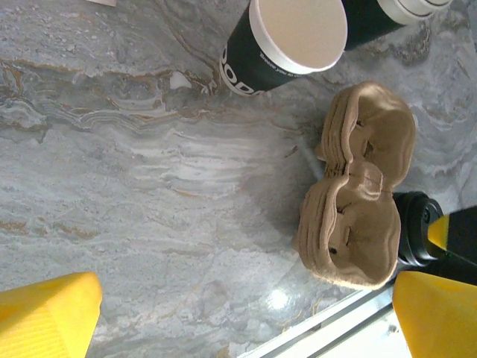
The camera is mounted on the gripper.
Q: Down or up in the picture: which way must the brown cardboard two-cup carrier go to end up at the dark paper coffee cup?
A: Up
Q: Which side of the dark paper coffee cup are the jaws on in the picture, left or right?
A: Left
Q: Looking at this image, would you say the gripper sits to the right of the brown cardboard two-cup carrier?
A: No
